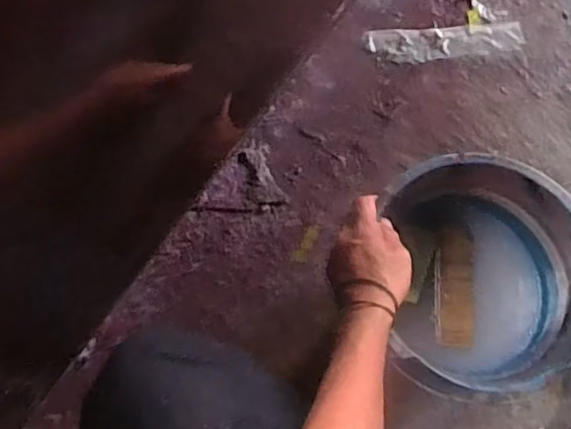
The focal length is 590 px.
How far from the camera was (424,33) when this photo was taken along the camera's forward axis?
991mm

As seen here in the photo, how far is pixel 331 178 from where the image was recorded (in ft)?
3.045

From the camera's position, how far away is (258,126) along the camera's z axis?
0.968 m

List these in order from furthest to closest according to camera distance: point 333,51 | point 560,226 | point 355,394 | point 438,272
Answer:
point 333,51
point 438,272
point 560,226
point 355,394

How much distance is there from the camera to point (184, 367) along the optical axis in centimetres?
53.7

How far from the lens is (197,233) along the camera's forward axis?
91.5 centimetres

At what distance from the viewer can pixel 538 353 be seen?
0.675 meters

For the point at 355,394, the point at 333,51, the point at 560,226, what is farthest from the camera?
the point at 333,51

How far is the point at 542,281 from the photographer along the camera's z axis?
0.747 metres

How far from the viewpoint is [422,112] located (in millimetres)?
936

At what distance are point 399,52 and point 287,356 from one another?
523 millimetres

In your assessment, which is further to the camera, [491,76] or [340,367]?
[491,76]

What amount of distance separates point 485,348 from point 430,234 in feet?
0.604

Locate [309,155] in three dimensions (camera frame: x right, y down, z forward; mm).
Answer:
(39, -95, 945)

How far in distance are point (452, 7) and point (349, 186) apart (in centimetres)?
36.7

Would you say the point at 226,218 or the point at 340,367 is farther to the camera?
the point at 226,218

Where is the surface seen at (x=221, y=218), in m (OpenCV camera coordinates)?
(-0.099, 0.006, 0.924)

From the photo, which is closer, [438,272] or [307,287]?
[438,272]

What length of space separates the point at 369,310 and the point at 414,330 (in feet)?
0.584

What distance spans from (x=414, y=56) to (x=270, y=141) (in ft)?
0.905

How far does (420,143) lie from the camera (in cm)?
91.6

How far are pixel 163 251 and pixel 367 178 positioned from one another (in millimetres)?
333

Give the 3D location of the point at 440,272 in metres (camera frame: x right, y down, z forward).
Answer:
(0.199, 0.074, 0.759)
